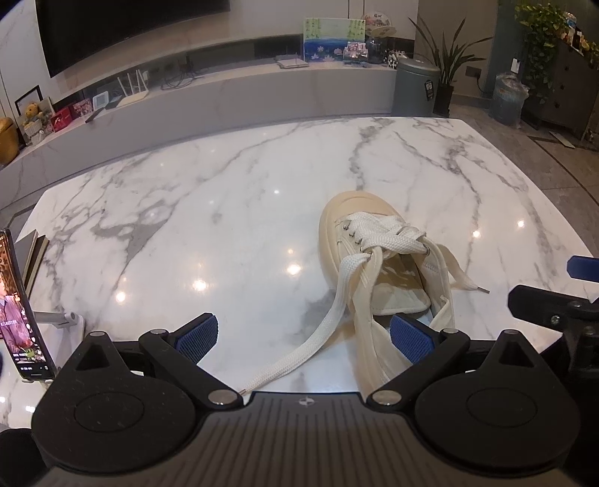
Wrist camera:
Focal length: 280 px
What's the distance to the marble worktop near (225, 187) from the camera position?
42.1 centimetres.
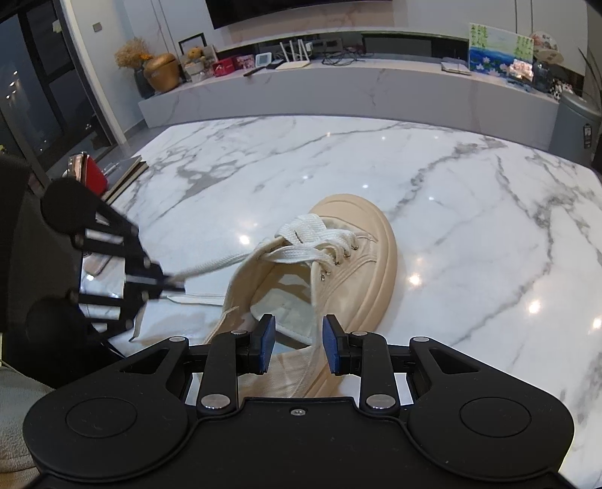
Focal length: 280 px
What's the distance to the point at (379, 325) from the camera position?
24.2 centimetres.
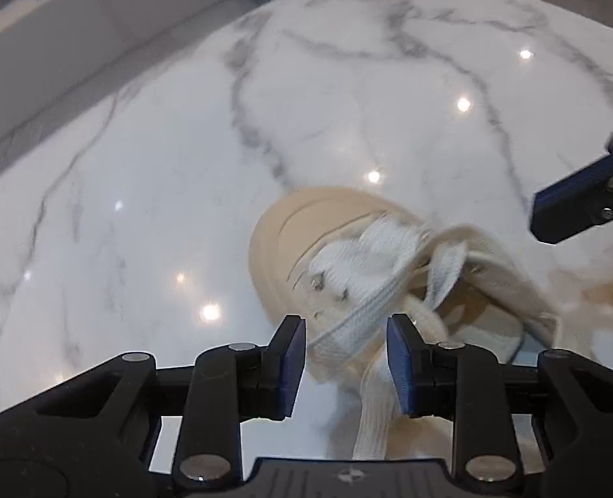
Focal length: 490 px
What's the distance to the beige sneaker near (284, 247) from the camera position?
26.5 centimetres.
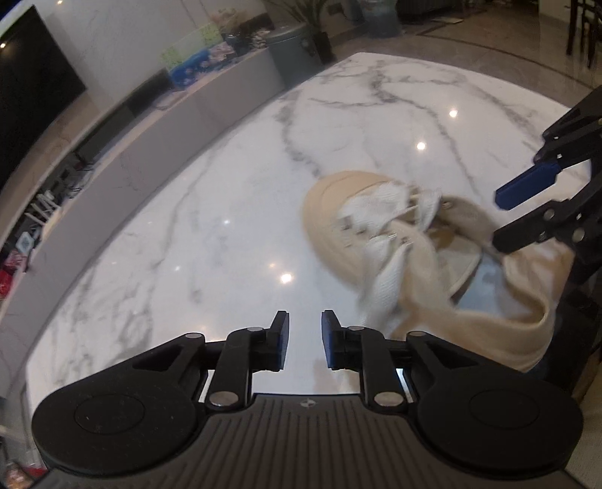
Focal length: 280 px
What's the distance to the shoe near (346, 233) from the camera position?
20.7 centimetres.
